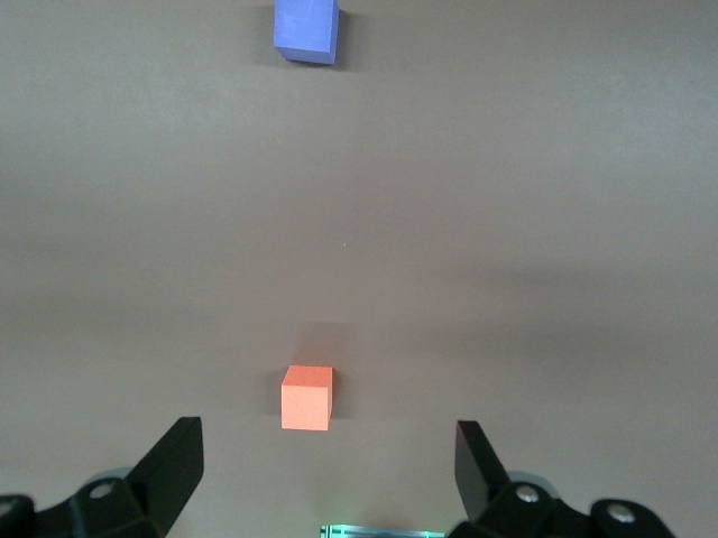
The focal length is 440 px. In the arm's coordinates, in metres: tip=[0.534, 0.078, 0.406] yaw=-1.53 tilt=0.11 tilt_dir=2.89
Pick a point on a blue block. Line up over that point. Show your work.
Blue block: at (305, 22)
Where the gripper would land: (360, 246)
Error right in the image ≈ -0.050 m
Error up in the image ≈ 0.245 m
Image right, in the arm's axes = (cos(yaw), sin(yaw)) = (cos(-1.53), sin(-1.53)) = (0.041, -0.999)
Image up, in the arm's axes = (-sin(yaw), cos(yaw)) = (0.999, 0.041)
Move = error right * image right + error up * image up = -0.050 * (0.041, -0.999) + 0.245 * (0.999, 0.041) = (0.243, 0.060) m
New position = tip + move = (0.534, 0.078) + (0.243, 0.060) = (0.777, 0.138) m
Length of the move = sqrt(0.243^2 + 0.060^2) = 0.250 m
Lined up before the move (within 0.02 m)? 0.250 >= 0.02, so no
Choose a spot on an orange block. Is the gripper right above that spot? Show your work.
Orange block: at (307, 383)
Where the gripper would land: (360, 246)
Error right in the image ≈ -0.070 m
Error up in the image ≈ -0.175 m
Image right, in the arm's axes = (cos(yaw), sin(yaw)) = (cos(-1.53), sin(-1.53)) = (0.041, -0.999)
Image up, in the arm's axes = (-sin(yaw), cos(yaw)) = (0.999, 0.041)
Move = error right * image right + error up * image up = -0.070 * (0.041, -0.999) + (-0.175) * (0.999, 0.041) = (-0.178, 0.063) m
New position = tip + move = (0.534, 0.078) + (-0.178, 0.063) = (0.356, 0.141) m
Length of the move = sqrt((-0.178)^2 + 0.063^2) = 0.189 m
Lined up (within 0.02 m)? 0.189 >= 0.02, so no
